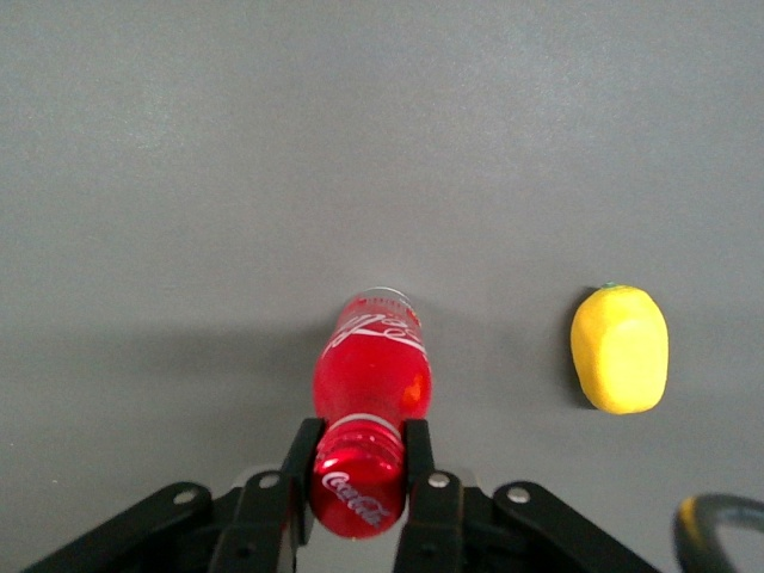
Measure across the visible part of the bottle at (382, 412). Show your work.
True size ≈ 3.8 cm
Edges: (316, 411), (424, 414)
Apparent size = √((424 − 316)² + (414 − 411)²) = 108 px
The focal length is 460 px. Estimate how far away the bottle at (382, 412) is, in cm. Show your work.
Distance = focal length × true size ÷ apparent size = 460 × 3.8 ÷ 108 = 16.2 cm
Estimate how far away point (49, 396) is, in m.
0.310
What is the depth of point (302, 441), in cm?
13.2
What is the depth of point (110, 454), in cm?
31.7
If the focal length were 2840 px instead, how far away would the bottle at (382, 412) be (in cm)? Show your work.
Distance = focal length × true size ÷ apparent size = 2840 × 3.8 ÷ 108 = 99.9 cm
